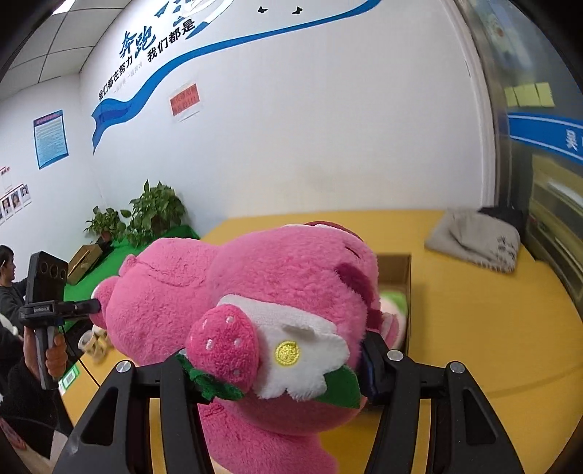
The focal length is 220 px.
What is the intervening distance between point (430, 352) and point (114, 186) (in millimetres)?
2286

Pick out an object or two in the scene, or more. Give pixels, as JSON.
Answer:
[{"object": "yellow table", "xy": [492, 328]}]

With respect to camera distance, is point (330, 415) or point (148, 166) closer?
point (330, 415)

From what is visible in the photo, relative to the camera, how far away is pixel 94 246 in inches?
44.16

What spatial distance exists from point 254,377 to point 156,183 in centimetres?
159.3

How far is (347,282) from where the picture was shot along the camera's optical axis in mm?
98

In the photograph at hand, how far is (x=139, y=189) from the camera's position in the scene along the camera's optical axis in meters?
1.386

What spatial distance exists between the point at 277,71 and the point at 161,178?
0.985 meters

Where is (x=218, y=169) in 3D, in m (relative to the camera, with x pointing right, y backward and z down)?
(-0.379, -1.108, -0.447)

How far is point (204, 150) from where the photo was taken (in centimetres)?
106.9

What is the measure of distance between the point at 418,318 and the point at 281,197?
84.6 cm

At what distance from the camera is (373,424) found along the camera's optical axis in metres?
0.271

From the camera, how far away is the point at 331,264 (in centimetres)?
9.8

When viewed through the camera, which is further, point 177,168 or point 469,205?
point 177,168

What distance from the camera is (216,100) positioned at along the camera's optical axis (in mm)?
899

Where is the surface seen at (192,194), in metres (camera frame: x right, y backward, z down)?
(-0.579, -1.245, -0.353)

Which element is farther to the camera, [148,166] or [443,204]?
[148,166]

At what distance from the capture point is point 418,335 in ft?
1.324
